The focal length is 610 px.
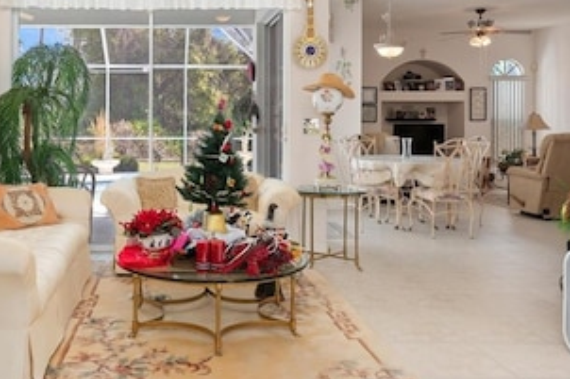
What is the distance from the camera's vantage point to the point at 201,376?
308cm

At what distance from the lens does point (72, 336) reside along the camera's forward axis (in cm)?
348

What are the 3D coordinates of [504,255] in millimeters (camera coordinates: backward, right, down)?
(-6076, 1964, 574)

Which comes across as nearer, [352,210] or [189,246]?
[189,246]

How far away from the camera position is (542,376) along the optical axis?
333 cm

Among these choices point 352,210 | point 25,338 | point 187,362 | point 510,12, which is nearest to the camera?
point 25,338

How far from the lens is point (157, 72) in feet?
21.4

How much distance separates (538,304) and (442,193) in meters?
2.42

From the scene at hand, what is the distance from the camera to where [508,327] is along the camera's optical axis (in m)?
4.05

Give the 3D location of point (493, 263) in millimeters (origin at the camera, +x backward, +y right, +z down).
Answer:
(-5750, 1764, 610)

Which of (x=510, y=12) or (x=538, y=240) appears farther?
(x=510, y=12)

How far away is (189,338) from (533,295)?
103 inches

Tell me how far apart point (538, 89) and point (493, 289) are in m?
7.94

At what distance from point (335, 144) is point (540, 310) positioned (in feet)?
12.1

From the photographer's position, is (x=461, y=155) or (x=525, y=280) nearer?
(x=525, y=280)

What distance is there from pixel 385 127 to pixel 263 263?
8.99m

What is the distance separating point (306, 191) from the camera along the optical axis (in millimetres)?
5098

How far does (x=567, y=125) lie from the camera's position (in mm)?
11177

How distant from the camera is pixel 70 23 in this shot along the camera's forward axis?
651 centimetres

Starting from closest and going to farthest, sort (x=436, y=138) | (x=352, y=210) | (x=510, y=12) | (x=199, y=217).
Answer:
(x=199, y=217)
(x=352, y=210)
(x=510, y=12)
(x=436, y=138)

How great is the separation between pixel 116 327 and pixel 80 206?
45.6 inches

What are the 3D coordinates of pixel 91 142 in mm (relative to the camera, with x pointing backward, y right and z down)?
(-6439, -2124, -514)

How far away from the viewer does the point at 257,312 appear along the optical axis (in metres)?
4.05
